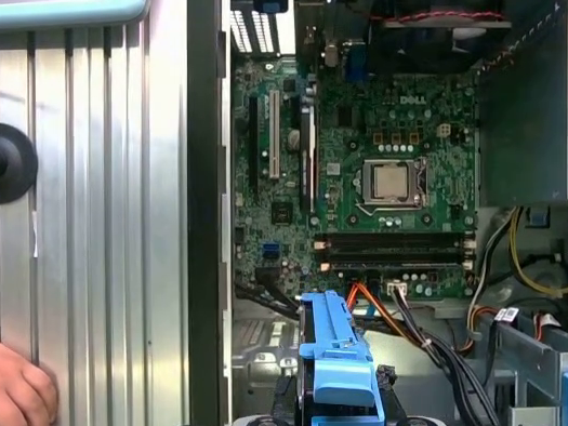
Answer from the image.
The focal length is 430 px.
Operator: Is the spot at pixel x=158, y=38 or is the spot at pixel x=523, y=336 the farther one from the camera?
Robot: Comparing how far the spot at pixel x=158, y=38 and the spot at pixel x=523, y=336 are from the camera, the farther is the spot at pixel x=158, y=38.
Operator: Give me the depth of the spot at pixel x=224, y=128.
Robot: Relative to the camera, the spot at pixel x=224, y=128 sits at a depth of 11.2 inches.
Operator: quick q: the spot at pixel x=424, y=234 under 30 inches from the cam?
Robot: Yes.
Operator: Taking depth into account, what's the distance between the spot at pixel x=523, y=336 and the spot at pixel x=479, y=13?
Robot: Measured in 3D, the distance from the spot at pixel x=523, y=336 to the spot at pixel x=479, y=13 is 9.5 inches.
Operator: distance camera the spot at pixel x=479, y=13
Robot: From the look of it, the spot at pixel x=479, y=13 is 11.1 inches from the camera.
